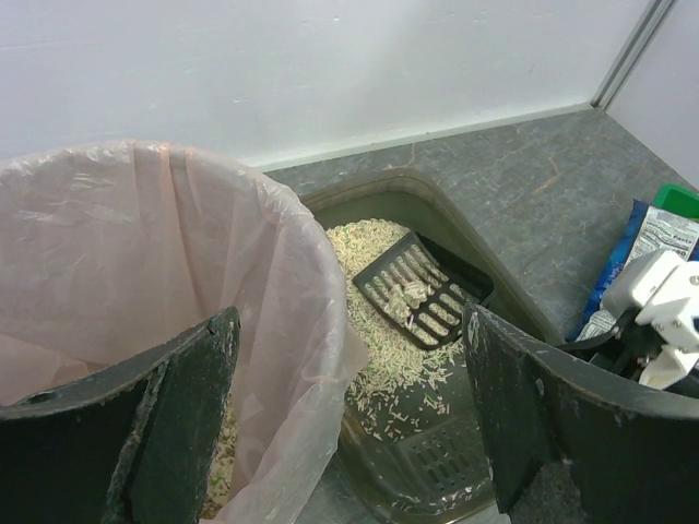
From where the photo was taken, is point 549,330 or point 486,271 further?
point 486,271

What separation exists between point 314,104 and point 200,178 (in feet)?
1.333

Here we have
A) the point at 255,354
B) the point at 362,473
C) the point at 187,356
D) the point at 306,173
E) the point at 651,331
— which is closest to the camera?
the point at 187,356

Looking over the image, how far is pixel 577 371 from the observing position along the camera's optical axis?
87mm

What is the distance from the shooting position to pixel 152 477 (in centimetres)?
8.7

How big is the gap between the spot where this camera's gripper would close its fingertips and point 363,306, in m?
0.362

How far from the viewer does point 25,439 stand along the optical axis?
54 mm

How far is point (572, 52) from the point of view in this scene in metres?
0.752

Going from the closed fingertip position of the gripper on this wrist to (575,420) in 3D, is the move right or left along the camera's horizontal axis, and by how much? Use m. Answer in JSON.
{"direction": "right", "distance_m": 0.040}

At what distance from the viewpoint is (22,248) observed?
26.9cm

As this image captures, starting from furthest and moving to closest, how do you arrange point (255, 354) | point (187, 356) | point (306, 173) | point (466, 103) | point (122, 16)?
1. point (466, 103)
2. point (306, 173)
3. point (122, 16)
4. point (255, 354)
5. point (187, 356)

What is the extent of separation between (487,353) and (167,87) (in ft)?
1.801

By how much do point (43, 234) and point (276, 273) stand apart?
160mm

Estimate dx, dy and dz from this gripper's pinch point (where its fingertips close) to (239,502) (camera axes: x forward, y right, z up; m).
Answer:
(0.003, -0.040, -0.067)

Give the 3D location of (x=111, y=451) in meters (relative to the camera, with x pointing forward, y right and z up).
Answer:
(0.073, -0.042, -0.032)

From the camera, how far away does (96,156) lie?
257 mm

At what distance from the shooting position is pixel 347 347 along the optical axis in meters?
0.209

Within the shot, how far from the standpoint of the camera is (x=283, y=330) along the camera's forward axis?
0.242 m

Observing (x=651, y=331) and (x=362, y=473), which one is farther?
(x=362, y=473)

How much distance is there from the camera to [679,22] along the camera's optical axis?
2.345 feet

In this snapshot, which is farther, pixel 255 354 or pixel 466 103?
pixel 466 103

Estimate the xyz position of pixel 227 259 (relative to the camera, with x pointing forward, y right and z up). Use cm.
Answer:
(28.0, -8.4, 0.3)

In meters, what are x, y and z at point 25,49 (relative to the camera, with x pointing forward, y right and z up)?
(0.445, -0.346, 0.224)

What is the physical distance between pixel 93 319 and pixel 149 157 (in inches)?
6.00

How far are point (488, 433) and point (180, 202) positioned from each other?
24.4 centimetres

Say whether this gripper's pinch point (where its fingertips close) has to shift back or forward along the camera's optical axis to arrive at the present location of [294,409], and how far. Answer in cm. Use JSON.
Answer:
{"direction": "forward", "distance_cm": 3.0}

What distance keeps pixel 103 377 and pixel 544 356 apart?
0.314 feet
